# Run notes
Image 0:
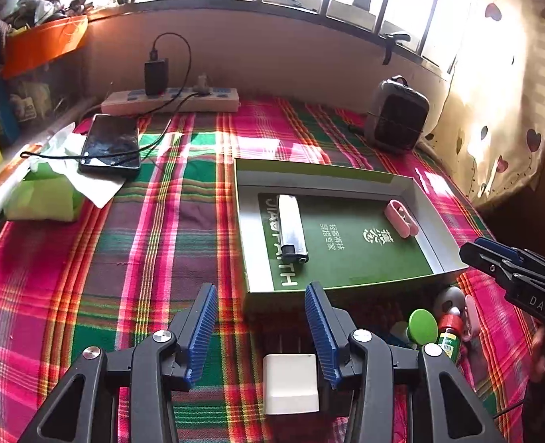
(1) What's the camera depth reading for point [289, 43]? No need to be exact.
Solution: 0.43 metres
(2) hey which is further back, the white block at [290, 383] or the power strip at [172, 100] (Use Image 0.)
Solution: The power strip
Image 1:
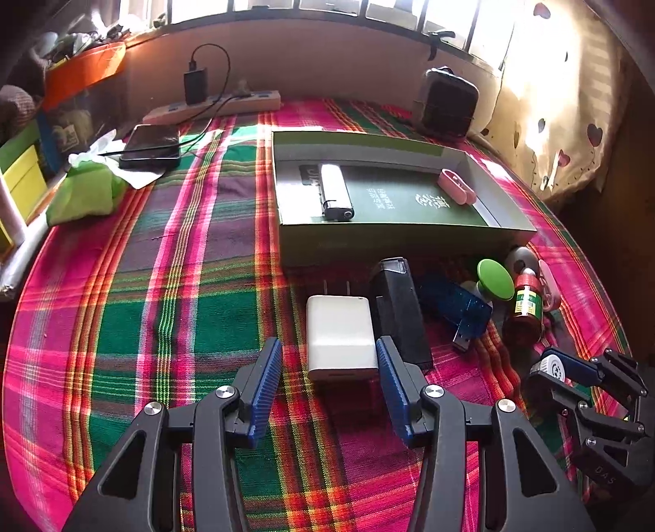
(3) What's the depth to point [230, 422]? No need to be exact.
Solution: 0.07 metres
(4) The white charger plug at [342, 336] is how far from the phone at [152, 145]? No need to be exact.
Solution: 0.31 metres
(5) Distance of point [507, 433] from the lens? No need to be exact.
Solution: 0.05 metres
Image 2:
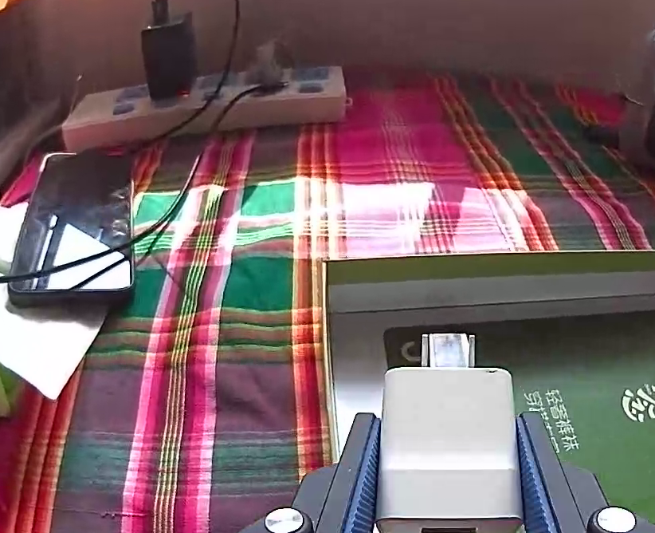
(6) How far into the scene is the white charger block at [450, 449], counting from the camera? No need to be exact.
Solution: 0.10 metres
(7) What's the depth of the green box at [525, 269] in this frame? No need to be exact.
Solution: 0.23 metres
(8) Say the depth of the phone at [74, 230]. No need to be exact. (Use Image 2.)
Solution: 0.27 metres
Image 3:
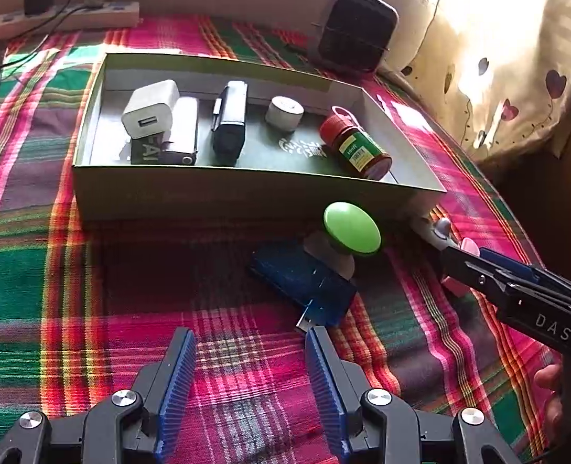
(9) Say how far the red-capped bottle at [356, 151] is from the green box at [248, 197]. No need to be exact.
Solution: 0.10 metres
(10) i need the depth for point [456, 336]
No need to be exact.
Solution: 0.18 metres
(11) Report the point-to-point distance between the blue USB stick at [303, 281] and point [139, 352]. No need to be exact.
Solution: 0.08 metres
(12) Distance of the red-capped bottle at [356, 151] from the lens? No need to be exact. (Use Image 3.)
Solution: 0.23 metres
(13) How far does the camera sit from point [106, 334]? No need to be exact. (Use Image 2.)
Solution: 0.24 metres
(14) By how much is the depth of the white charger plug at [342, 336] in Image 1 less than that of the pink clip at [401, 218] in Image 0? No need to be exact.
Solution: 0.14 metres
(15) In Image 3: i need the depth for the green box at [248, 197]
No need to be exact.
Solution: 0.16 metres
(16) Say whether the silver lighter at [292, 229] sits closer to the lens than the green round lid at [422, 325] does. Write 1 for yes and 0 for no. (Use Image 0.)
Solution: 0
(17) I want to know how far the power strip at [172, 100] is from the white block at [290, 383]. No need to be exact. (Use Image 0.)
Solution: 0.42 metres
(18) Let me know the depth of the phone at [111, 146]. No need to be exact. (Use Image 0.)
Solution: 0.24 metres
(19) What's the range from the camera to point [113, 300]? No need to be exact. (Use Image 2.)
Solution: 0.25 metres
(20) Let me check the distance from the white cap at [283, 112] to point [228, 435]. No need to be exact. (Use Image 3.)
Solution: 0.22 metres
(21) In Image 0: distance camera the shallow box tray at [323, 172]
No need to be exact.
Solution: 0.27 metres
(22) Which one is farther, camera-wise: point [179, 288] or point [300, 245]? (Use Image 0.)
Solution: Point [300, 245]
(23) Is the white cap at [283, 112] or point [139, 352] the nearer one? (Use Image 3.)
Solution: Point [139, 352]
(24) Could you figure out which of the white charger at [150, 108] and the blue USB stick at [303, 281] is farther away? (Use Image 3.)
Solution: The white charger
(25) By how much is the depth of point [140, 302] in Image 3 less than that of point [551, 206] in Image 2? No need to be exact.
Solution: 0.18 metres
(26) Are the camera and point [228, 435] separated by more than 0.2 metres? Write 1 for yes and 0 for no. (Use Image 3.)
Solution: 0
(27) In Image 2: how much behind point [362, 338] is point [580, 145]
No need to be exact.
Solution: 0.16 metres
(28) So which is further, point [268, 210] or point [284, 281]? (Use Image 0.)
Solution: Point [268, 210]
